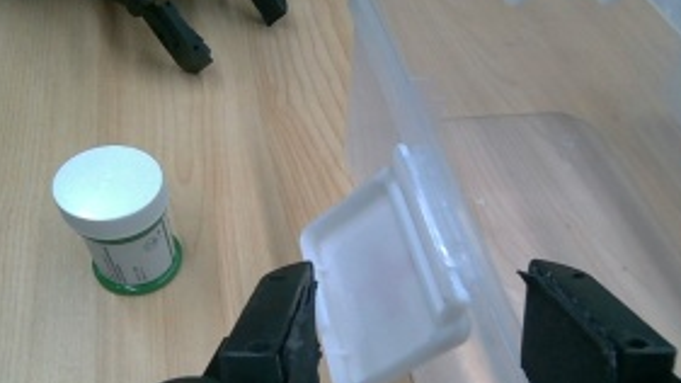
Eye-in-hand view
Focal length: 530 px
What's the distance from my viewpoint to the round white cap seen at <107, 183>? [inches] The round white cap seen at <107, 183> sits 8 inches from the camera.
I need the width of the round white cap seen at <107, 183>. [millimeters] The real width of the round white cap seen at <107, 183> is roughly 40 millimeters.
